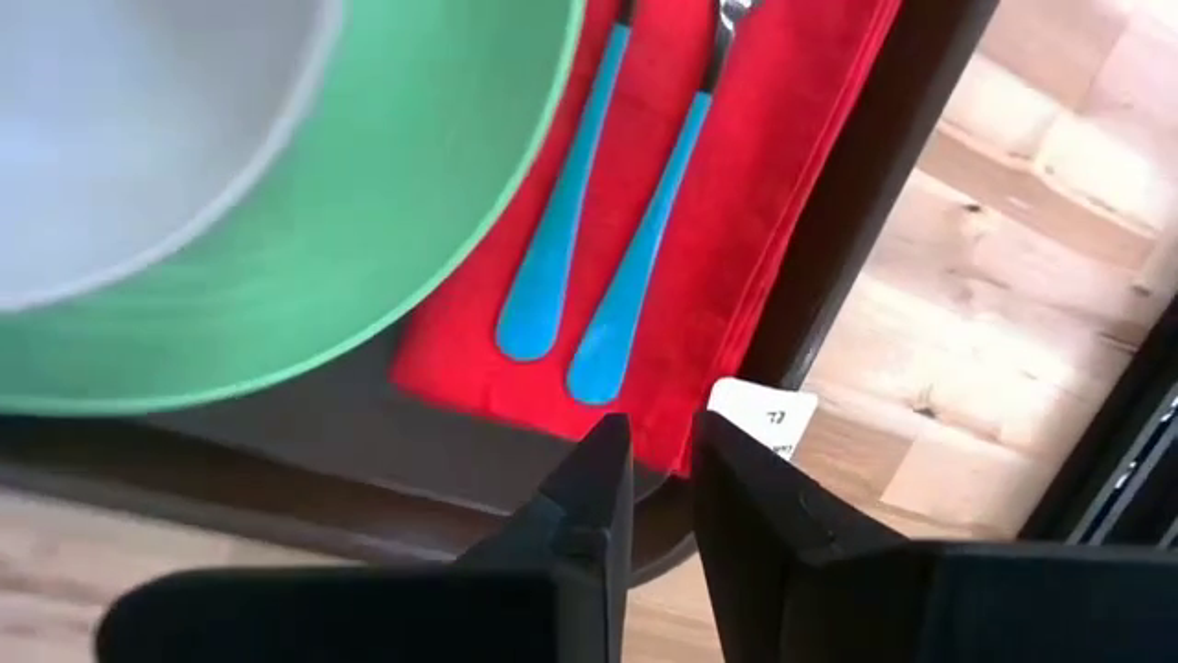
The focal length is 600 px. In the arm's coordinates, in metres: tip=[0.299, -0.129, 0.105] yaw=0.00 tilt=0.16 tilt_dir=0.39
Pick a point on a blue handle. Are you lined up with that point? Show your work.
Blue handle: at (602, 352)
Spot straight below the gripper: (586, 304)
Error right in the image ≈ 0.005 m
Error up in the image ≈ -0.017 m
Image right, in the arm's axes = (cos(yaw), sin(yaw)) = (cos(0.00), sin(0.00)) = (1.000, 0.000)
Image up, in the arm's axes = (-sin(yaw), cos(yaw)) = (0.000, 1.000)
Move = error right · image right + error up · image up = 0.005 · (1.000, 0.000) + (-0.017) · (0.000, 1.000) = (0.005, -0.017) m
Target = tip + move = (0.299, -0.129) + (0.005, -0.017) = (0.304, -0.146) m
Distance to move = √(0.005² + (-0.017)²) = 0.018 m
Lined up (within 0.02 m)? 0.018 < 0.02, so yes
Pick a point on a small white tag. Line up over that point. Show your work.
Small white tag: at (770, 413)
Spot straight below the gripper: (586, 304)
Error right in the image ≈ 0.066 m
Error up in the image ≈ -0.041 m
Image right, in the arm's axes = (cos(yaw), sin(yaw)) = (cos(0.00), sin(0.00)) = (1.000, 0.000)
Image up, in the arm's axes = (-sin(yaw), cos(yaw)) = (0.000, 1.000)
Move = error right · image right + error up · image up = 0.066 · (1.000, 0.000) + (-0.041) · (0.000, 1.000) = (0.066, -0.041) m
Target = tip + move = (0.299, -0.129) + (0.066, -0.041) = (0.365, -0.170) m
Distance to move = √(0.066² + (-0.041)²) = 0.078 m
Already lined up (within 0.02 m)? 0.078 ≥ 0.02, so no
